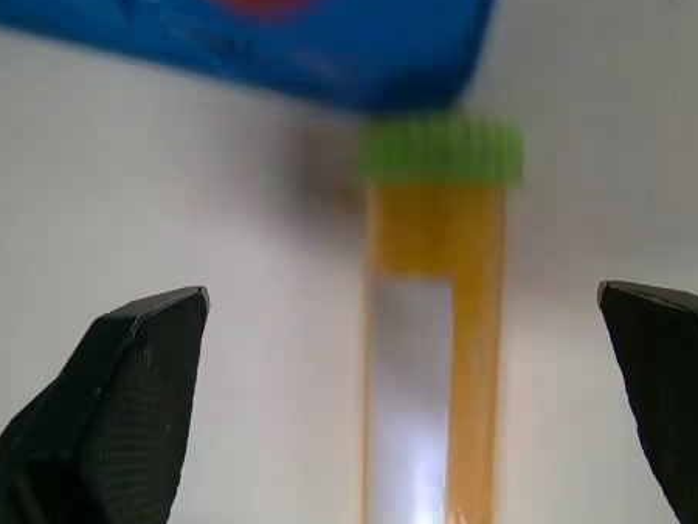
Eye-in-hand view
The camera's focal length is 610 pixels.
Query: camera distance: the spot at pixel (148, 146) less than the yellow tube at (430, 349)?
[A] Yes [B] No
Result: [B] No
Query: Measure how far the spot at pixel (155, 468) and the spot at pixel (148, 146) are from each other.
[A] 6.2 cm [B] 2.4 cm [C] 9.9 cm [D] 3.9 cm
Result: [C] 9.9 cm
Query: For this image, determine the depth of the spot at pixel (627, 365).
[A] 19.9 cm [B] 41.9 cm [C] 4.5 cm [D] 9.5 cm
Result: [D] 9.5 cm
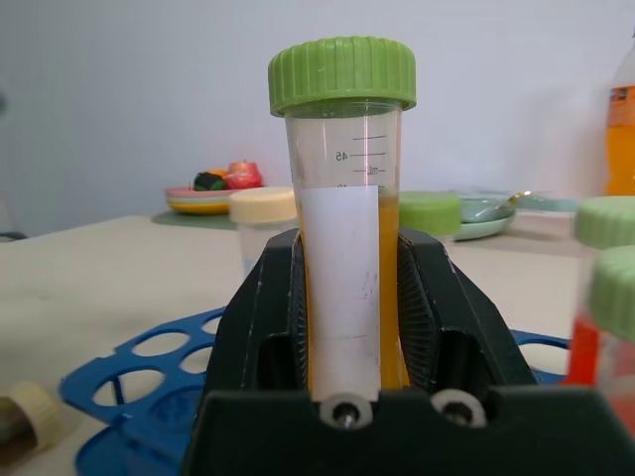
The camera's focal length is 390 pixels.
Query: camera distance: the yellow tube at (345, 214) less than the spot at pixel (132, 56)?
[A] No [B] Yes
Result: [B] Yes
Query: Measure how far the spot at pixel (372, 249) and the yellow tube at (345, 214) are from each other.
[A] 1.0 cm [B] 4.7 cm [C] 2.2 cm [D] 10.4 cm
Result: [A] 1.0 cm
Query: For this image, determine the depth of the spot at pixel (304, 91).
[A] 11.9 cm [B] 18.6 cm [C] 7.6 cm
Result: [C] 7.6 cm
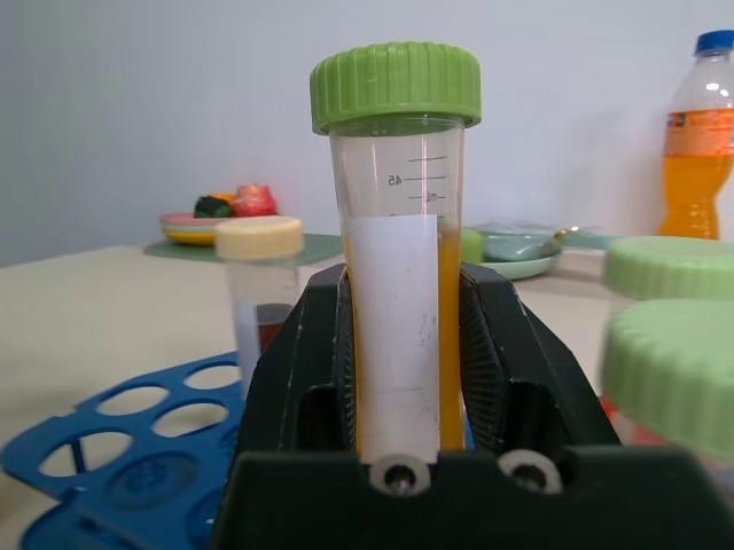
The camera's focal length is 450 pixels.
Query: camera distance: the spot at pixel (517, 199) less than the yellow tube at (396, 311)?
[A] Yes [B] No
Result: [B] No
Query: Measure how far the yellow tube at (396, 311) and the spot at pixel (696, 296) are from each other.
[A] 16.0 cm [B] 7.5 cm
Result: [B] 7.5 cm
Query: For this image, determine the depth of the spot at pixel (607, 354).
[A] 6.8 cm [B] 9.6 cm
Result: [A] 6.8 cm
